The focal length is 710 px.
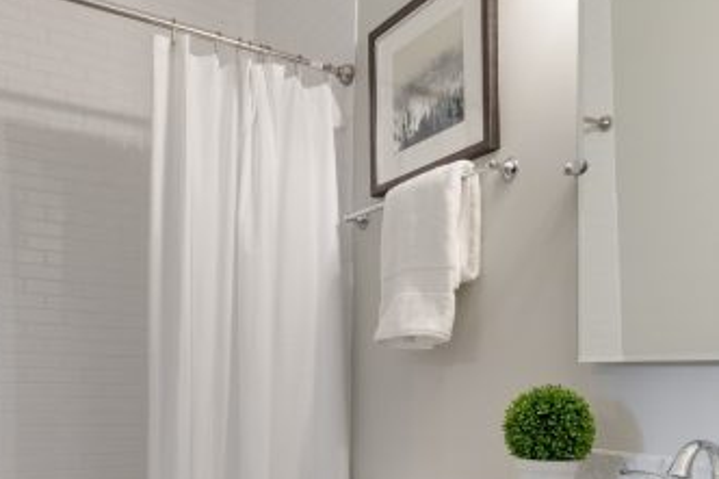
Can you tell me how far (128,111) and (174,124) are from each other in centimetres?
86

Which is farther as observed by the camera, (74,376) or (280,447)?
(74,376)

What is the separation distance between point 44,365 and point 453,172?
5.41ft

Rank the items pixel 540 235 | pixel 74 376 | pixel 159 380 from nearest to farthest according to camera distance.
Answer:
pixel 540 235
pixel 159 380
pixel 74 376

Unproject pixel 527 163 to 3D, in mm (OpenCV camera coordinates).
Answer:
(361, -159, 1589)

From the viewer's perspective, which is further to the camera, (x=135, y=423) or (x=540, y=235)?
(x=135, y=423)

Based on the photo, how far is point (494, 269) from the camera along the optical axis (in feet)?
5.37

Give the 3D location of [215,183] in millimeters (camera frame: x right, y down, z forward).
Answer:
(-397, -150, 1956)

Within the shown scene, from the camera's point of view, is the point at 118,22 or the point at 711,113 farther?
the point at 118,22

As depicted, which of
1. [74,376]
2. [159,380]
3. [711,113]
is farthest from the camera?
[74,376]

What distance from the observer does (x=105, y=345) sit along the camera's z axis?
256 centimetres

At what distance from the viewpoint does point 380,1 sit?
218 centimetres

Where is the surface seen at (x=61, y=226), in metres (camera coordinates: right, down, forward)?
(-1.08, -0.04, 2.53)

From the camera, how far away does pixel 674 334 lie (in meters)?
1.25

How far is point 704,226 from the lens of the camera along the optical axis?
1.24m

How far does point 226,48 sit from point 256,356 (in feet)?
3.08

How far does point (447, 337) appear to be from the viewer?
1610 mm

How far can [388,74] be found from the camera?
6.86 feet

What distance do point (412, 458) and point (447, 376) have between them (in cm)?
26

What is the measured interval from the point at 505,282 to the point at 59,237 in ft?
5.51

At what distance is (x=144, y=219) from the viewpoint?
8.88 ft

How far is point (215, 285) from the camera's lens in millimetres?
1912

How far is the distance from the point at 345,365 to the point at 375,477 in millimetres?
336
